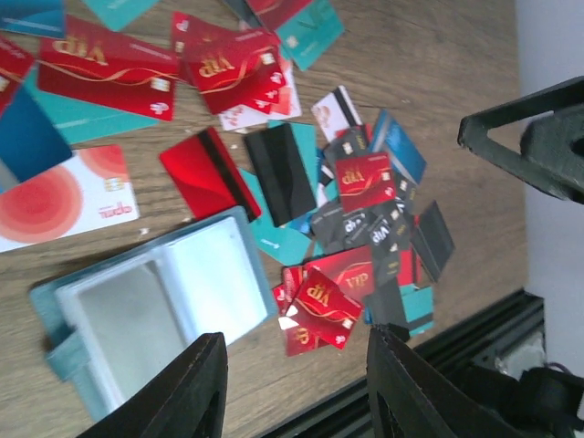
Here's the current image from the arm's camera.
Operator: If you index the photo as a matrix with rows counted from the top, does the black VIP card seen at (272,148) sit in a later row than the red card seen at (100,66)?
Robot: Yes.
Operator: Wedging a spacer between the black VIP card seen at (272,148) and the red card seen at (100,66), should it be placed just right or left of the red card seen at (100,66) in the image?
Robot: Right.
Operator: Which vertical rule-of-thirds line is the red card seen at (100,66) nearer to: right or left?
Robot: Left.
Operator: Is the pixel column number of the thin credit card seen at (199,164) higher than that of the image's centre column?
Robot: No.
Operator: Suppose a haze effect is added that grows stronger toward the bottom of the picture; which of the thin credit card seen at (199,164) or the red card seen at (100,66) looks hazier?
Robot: The thin credit card.
